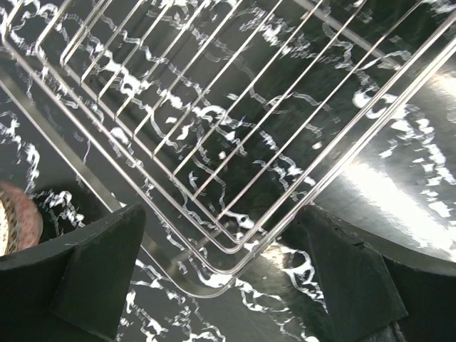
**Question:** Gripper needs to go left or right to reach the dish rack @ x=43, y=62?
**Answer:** left

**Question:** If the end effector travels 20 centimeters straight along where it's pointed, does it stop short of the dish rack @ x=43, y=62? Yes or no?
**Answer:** yes

